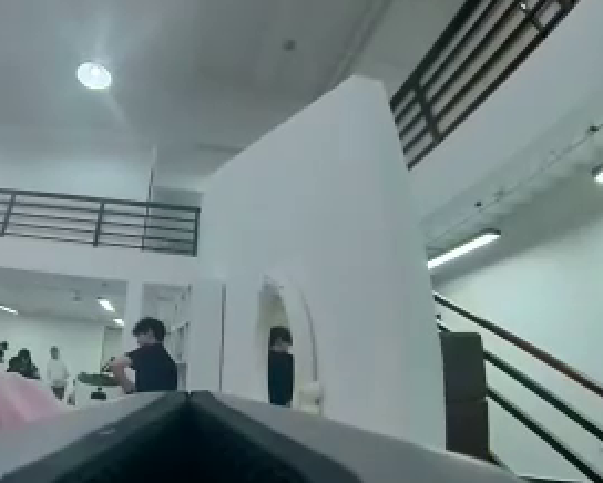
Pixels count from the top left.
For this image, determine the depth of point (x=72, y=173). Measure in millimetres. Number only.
5069
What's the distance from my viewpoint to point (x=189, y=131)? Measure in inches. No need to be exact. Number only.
250
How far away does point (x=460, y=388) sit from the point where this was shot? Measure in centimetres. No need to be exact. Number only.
79
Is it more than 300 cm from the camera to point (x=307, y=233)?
No
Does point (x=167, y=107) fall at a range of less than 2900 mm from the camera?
No
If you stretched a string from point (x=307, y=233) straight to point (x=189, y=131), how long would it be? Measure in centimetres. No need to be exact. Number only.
590
